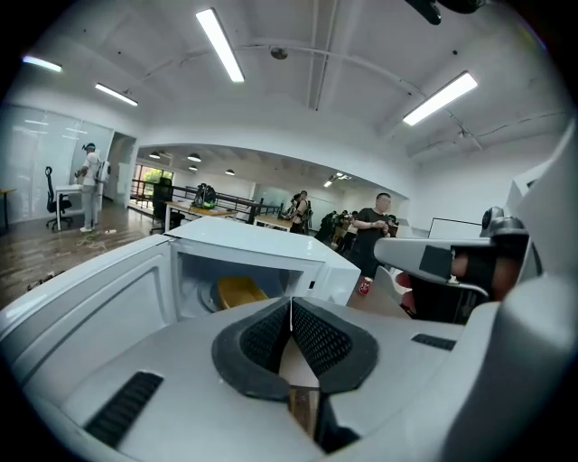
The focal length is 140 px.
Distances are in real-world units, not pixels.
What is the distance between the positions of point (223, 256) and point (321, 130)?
3.222 m

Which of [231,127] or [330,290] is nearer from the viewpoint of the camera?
[330,290]

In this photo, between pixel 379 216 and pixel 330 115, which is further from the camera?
pixel 330 115

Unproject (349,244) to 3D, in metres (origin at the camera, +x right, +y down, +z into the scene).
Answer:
(2.036, 0.480, 4.456)

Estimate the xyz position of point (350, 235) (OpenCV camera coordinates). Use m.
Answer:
(2.063, 0.196, 4.380)

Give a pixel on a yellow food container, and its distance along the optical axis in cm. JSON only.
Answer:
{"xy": [239, 291], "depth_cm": 39.4}

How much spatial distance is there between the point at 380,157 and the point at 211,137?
387.0cm

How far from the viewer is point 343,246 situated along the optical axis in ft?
14.917

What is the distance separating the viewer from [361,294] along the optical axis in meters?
0.683

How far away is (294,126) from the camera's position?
8.147 ft

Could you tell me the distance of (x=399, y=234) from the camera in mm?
2908

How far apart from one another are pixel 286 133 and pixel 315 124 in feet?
2.166

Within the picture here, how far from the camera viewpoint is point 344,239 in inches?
177.52

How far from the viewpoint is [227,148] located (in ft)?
8.900

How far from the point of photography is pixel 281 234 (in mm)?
495

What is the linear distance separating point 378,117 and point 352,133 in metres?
0.677

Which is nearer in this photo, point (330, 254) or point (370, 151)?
point (330, 254)

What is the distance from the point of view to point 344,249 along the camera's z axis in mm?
4537
